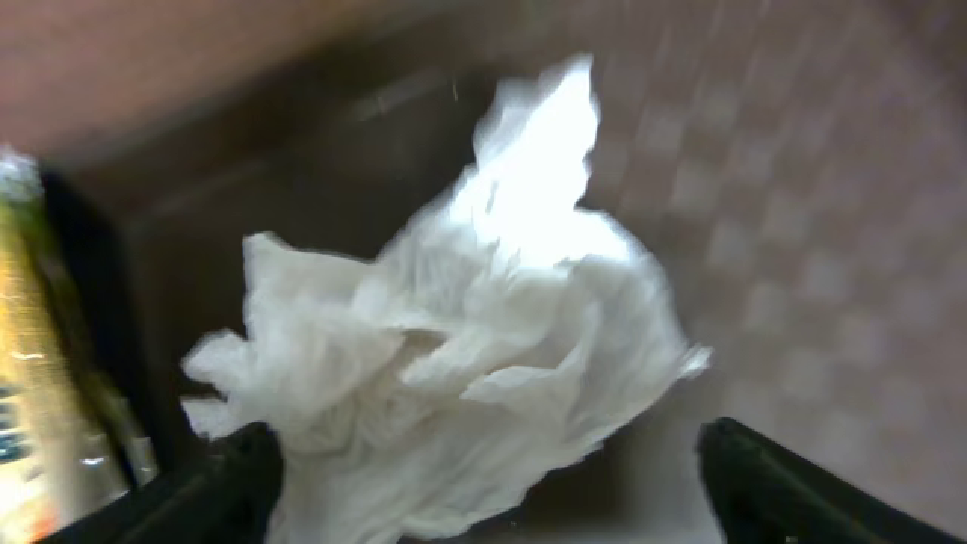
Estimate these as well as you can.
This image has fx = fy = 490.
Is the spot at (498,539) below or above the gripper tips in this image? below
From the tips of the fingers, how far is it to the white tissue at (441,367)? ~2.0 centimeters
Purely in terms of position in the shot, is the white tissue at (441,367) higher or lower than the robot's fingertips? higher
